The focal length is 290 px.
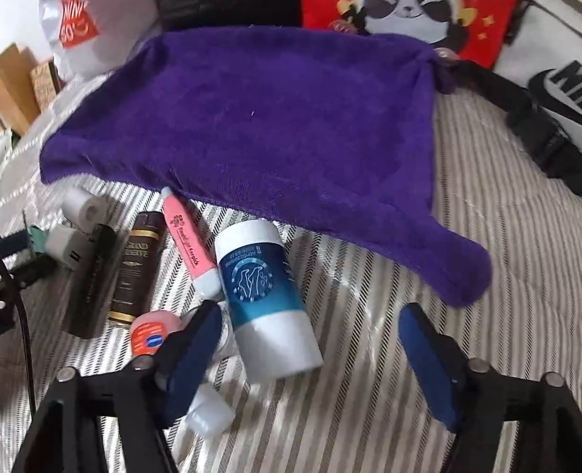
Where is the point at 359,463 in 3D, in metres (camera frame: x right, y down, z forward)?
(0.031, 0.113, 0.107)

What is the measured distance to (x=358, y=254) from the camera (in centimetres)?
16.2

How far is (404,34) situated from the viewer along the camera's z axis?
0.22m

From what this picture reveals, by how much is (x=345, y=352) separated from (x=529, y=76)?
322 mm

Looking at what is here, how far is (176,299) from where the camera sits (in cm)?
15.9

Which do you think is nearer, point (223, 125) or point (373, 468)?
point (373, 468)

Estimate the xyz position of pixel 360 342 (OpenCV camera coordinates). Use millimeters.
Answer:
(35, 55, 139)

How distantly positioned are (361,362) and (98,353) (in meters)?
0.16

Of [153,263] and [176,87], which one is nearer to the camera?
[153,263]

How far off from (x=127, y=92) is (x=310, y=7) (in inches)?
8.95

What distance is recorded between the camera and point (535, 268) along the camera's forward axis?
145mm

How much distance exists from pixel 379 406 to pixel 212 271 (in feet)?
0.37

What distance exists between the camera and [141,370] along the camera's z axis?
67mm

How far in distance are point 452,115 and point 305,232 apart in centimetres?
18.6

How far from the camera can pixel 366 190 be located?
0.18m

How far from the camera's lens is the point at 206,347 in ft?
0.31

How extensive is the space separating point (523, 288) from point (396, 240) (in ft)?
0.33

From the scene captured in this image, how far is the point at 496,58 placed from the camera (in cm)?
21.9

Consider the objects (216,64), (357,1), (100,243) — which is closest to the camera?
(100,243)

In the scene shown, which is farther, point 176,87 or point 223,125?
point 176,87

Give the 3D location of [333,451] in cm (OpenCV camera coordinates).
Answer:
(1.9, 10.6, 11.2)

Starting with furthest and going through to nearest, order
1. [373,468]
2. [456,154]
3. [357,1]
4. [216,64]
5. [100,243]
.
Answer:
[216,64] > [357,1] > [456,154] > [100,243] > [373,468]

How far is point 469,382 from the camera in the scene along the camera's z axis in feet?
0.20
